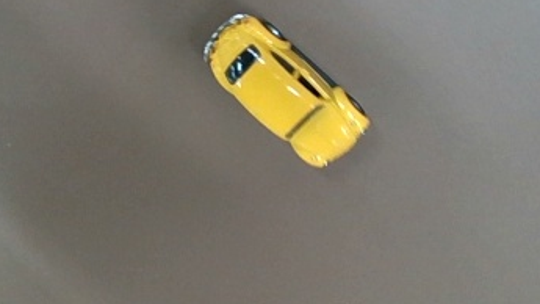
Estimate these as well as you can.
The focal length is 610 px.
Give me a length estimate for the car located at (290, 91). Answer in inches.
4.2 inches.
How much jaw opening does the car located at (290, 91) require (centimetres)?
4.6 centimetres.
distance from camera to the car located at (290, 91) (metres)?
0.349 metres.
